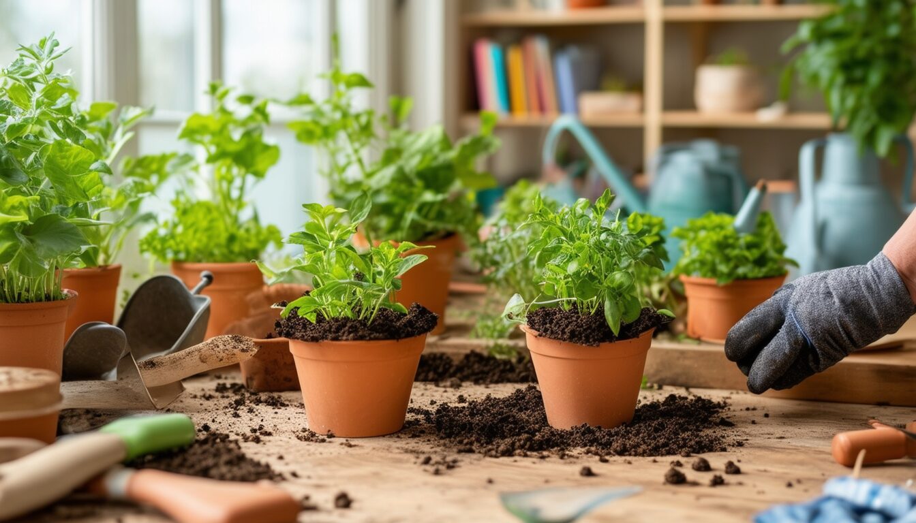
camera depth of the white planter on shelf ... 2.50 metres
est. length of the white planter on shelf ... 0.12 metres
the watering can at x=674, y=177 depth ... 2.09 metres
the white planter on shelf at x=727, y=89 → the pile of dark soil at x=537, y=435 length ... 1.38 metres
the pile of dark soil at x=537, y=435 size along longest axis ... 0.30 metres
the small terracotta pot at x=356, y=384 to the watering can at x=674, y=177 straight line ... 0.95 metres
